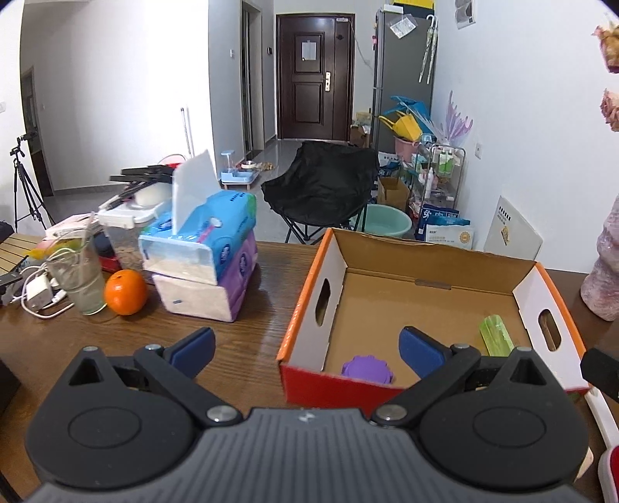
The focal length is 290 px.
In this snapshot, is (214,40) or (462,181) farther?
(214,40)

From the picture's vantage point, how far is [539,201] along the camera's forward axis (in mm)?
861

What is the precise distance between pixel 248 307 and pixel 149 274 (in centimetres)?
16.1

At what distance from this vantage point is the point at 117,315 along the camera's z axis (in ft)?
1.10

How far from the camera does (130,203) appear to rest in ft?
1.17

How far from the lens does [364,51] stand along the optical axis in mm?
3362

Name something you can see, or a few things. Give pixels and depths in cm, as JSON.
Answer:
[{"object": "black chair", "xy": [325, 186], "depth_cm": 155.9}, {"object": "wooden table", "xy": [252, 341], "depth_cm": 32.0}, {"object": "green bottle", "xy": [496, 335], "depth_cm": 28.2}, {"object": "purple lid", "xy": [367, 370], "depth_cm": 26.5}, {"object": "orange", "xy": [126, 291], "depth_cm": 31.9}, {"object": "open cardboard box", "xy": [337, 267], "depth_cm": 38.1}]

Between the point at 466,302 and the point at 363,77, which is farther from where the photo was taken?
the point at 363,77

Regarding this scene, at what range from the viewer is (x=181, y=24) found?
1689 millimetres

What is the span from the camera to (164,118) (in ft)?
7.31

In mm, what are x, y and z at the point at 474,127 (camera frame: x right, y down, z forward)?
(1024, -806, 1430)

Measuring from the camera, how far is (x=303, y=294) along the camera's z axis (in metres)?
0.28

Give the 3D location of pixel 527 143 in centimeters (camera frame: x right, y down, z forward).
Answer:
(94.9, -49.6, 91.1)

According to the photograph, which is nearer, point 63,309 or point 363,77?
point 63,309

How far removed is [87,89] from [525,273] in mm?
3721

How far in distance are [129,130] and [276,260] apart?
2880mm

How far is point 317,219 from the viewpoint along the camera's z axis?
1.34 metres

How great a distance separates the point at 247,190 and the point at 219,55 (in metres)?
1.35
